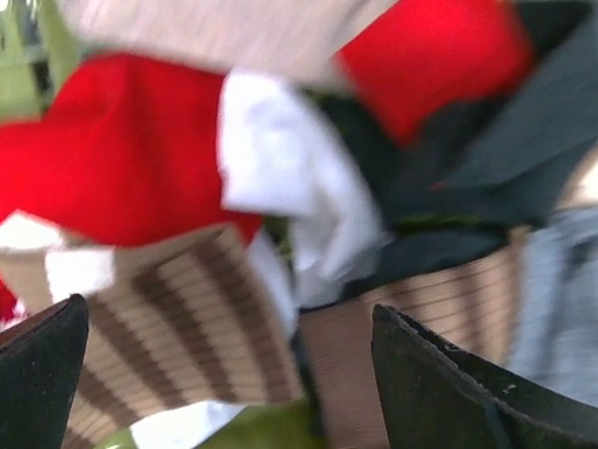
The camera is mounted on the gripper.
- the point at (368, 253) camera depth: 21.6 centimeters
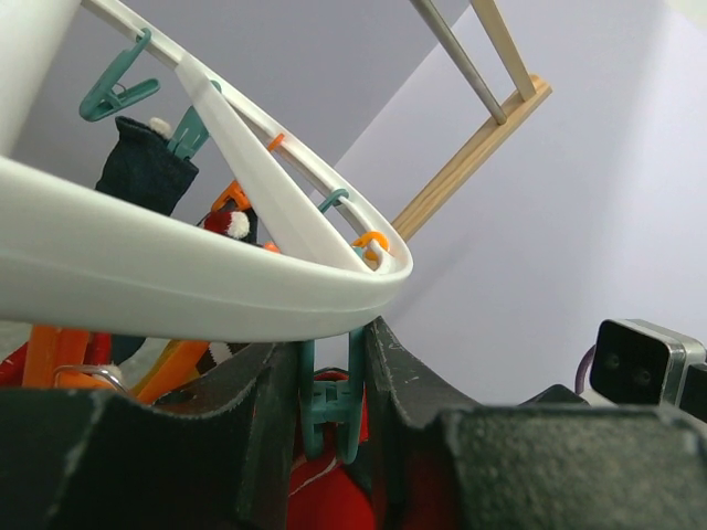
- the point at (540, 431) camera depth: 3.2 centimeters
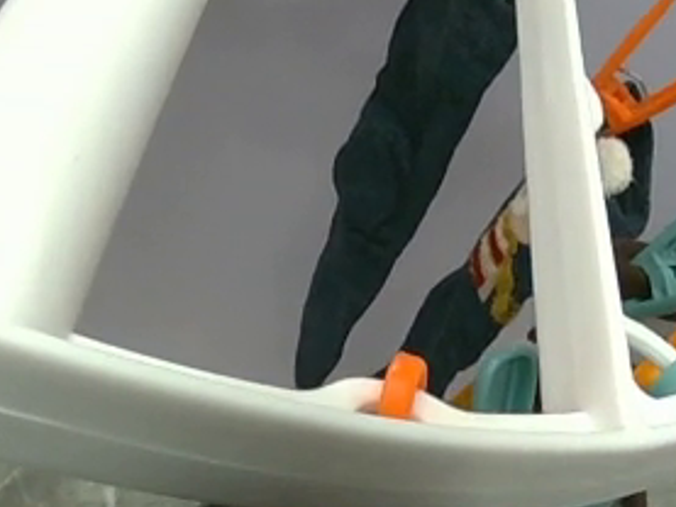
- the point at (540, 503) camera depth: 11.7 centimeters
